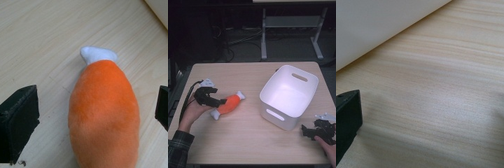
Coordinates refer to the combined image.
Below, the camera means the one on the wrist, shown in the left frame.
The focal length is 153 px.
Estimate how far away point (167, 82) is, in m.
0.21
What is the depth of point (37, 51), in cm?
24.2
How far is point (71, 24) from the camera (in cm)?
27.2
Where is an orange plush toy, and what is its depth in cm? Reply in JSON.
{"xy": [103, 113], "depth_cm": 14.0}
